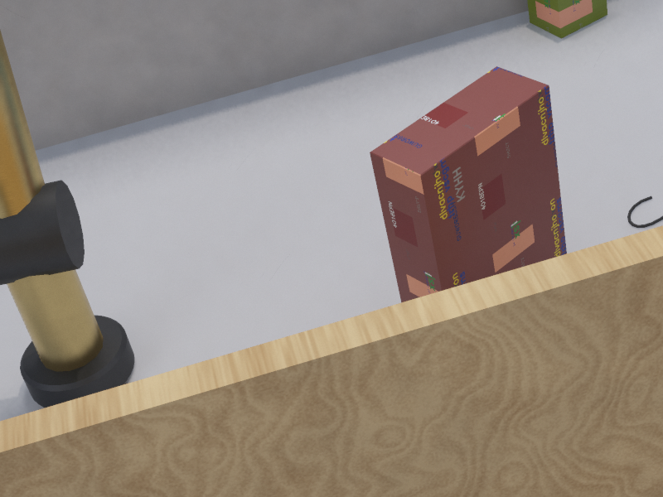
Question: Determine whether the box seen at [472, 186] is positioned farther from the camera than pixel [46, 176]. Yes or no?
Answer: No.

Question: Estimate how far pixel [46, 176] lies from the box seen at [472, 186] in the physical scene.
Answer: Around 0.67 m.

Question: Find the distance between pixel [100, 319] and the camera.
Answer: Around 1.30 m.

